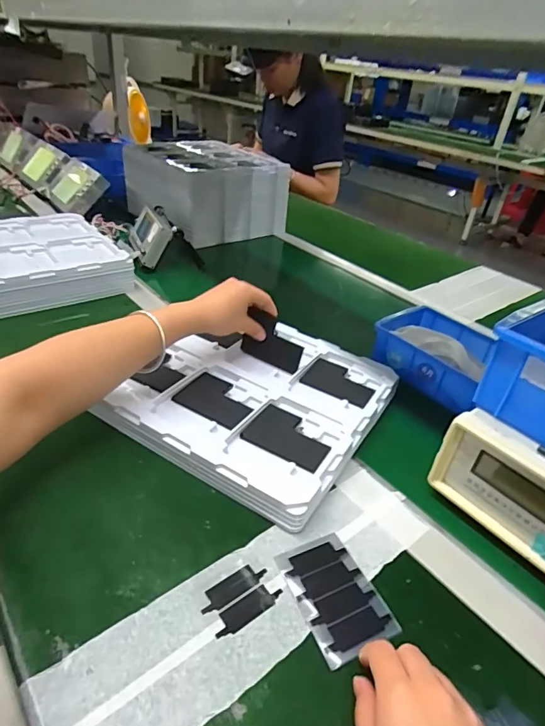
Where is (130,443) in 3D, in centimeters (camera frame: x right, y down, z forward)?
(-15.3, 8.6, 47.2)

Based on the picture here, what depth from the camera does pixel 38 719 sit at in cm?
27.5

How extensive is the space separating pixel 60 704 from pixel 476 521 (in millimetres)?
371

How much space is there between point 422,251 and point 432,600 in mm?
1141

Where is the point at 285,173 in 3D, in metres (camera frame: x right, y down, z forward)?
(0.032, -0.474, 1.099)

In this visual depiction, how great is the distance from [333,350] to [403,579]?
1.046 feet

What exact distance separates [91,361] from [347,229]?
112.3 centimetres

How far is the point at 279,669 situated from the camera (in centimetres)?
31.3

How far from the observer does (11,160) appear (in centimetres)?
137.1

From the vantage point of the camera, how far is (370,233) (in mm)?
1369

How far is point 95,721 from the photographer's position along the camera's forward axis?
0.277 m

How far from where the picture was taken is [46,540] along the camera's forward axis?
1.236ft

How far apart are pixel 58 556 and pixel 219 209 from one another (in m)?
0.834

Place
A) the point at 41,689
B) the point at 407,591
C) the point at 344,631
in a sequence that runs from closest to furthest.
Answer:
the point at 41,689
the point at 344,631
the point at 407,591

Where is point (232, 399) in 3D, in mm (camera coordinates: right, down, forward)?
(-48, 44, 523)

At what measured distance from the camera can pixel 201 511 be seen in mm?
413

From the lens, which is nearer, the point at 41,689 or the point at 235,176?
the point at 41,689

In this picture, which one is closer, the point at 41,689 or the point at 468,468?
the point at 41,689

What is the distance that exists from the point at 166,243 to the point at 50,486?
1.820 feet

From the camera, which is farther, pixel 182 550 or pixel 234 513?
pixel 234 513

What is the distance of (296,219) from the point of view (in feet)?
4.433

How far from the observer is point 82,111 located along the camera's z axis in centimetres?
164.8

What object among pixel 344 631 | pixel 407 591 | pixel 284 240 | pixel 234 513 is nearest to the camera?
pixel 344 631
